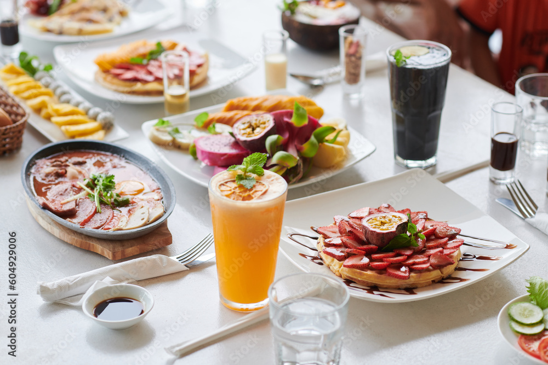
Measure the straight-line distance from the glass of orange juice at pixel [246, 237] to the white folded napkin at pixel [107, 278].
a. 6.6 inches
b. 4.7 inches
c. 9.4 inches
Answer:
a
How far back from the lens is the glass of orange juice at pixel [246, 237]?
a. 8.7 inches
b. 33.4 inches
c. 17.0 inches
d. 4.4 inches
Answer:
b
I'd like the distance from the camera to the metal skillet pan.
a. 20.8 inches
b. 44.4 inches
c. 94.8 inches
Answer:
b
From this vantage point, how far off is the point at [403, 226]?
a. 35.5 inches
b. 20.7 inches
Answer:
a
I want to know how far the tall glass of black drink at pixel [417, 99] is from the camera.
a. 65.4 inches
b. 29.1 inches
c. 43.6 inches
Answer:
c
